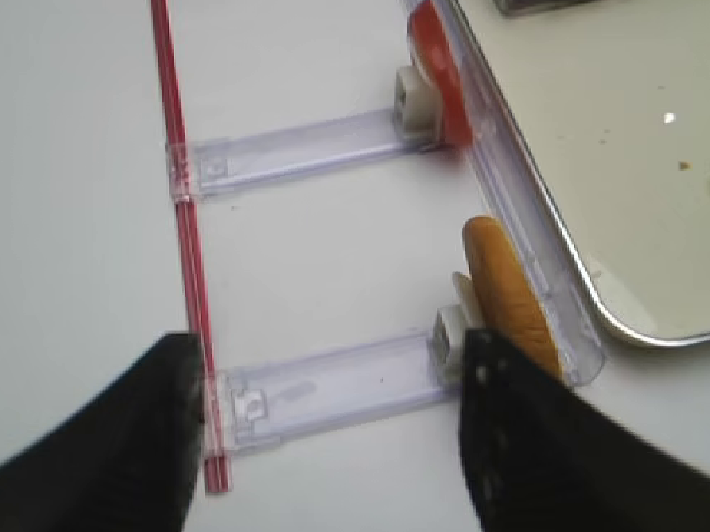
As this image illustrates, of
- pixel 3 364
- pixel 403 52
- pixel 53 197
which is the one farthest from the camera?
pixel 403 52

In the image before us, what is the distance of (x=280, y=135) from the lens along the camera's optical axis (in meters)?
0.406

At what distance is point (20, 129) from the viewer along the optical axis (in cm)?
41.5

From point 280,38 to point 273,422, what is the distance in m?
0.248

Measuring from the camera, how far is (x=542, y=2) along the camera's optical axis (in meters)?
0.441

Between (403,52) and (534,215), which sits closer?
(534,215)

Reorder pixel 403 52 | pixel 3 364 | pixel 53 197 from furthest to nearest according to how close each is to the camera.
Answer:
pixel 403 52 > pixel 53 197 > pixel 3 364

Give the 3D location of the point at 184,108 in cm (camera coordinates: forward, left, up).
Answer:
(41.9, 10.4, 9.6)

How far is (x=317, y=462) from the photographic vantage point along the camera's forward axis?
12.62 inches

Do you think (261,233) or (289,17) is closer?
(261,233)

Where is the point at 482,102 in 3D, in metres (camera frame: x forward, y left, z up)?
(0.403, -0.073, 0.094)

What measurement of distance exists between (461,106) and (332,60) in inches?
4.40

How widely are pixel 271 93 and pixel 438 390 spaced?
20.6 cm

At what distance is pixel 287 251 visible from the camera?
0.371 meters

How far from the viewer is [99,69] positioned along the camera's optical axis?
436mm

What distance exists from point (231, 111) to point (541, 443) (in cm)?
36.4

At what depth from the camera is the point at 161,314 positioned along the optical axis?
0.355 metres

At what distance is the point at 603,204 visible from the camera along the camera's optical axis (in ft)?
1.238

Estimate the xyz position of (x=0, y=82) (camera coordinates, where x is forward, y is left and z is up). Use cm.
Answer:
(43.3, 22.5, 11.6)

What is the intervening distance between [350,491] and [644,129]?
254 millimetres

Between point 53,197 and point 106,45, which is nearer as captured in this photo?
point 53,197

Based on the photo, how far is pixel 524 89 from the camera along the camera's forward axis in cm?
41.7

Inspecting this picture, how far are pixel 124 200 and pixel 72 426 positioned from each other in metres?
0.323
